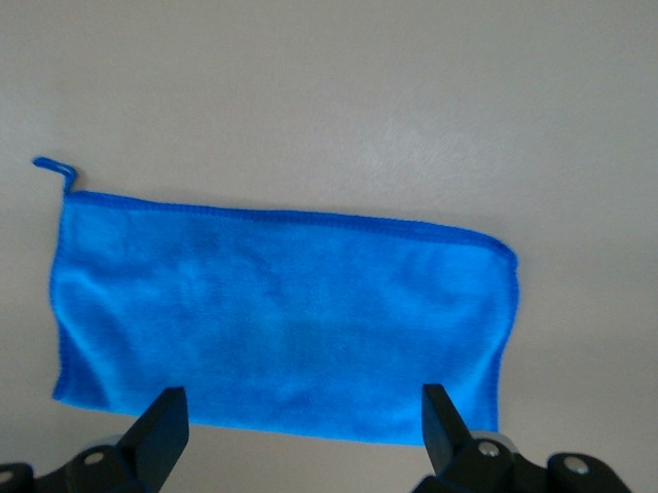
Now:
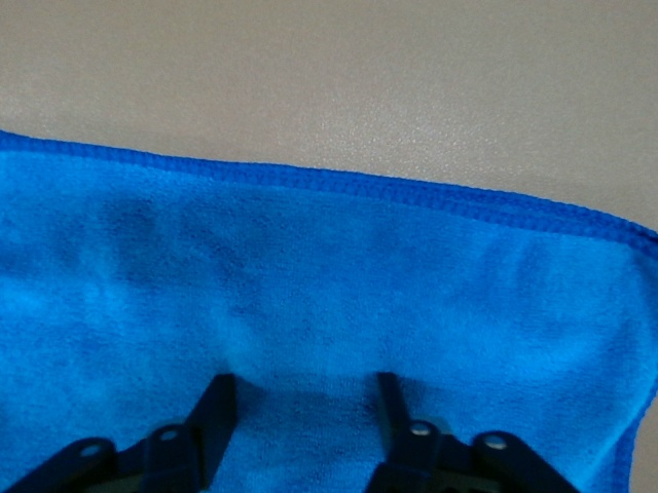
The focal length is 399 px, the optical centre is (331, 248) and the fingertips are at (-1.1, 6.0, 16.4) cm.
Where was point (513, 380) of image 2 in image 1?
[429, 329]
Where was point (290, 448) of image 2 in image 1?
[301, 373]
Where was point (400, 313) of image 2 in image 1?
[361, 292]
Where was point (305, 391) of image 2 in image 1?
[308, 339]
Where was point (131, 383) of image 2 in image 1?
[207, 338]
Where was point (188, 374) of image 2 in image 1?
[239, 331]
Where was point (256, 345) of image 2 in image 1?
[279, 313]
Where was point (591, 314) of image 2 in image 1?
[471, 289]
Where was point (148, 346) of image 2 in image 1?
[217, 316]
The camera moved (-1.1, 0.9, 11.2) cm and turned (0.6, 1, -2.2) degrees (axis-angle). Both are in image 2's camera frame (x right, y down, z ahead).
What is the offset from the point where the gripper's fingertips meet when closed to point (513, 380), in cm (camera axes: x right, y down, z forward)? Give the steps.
Same point in image 1: (429, 329)
Lens distortion: small
Without the rotation = (429, 329) rotated by (-0.6, -1, 2.2) degrees = (419, 337)
Shift in x = 419 - 513 = -94 px
Pixels from centre = 419 - 331 = 88 px
Depth = (focal length × move right - pixels from centre × move ahead) / shift = (399 × (-1.1) - 88 × 11.2) / (-94) = (-438.9 - 985.6) / (-94) = -1424.5 / (-94) = 15.2 cm
Right of the camera ≈ 7.0 cm
Down from the camera ≈ 5.1 cm
From the fingertips = (right, down, depth) - fingertips = (7.0, 5.1, 15.2) - (-1.1, 6.0, 16.4) = (8.1, -0.9, -1.2) cm
Between the fingers? no
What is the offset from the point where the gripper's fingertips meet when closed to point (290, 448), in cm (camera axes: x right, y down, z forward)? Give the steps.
Same point in image 1: (301, 373)
Lens distortion: small
Without the rotation = (301, 373) rotated by (-0.6, -1, 2.2) degrees = (289, 376)
Shift in y = 376 - 448 = -72 px
Pixels from centre = 376 - 248 = 128 px
Depth = (focal length × move down - pixels from centre × move ahead) / shift = (399 × 0.9 - 128 × 11.2) / (-72) = (359.1 - 1433.6) / (-72) = -1074.5 / (-72) = 14.9 cm
Right of the camera = (x - centre x) × depth / focal length = (290 - 331) × 14.9 / 399 = -1.5 cm
Down from the camera = (y - centre y) × depth / focal length = (448 - 248) × 14.9 / 399 = 7.5 cm
From the fingertips = (right, down, depth) - fingertips = (-1.5, 7.5, 14.9) - (-1.1, 6.0, 16.4) = (-0.4, 1.5, -1.5) cm
Between the fingers? maybe
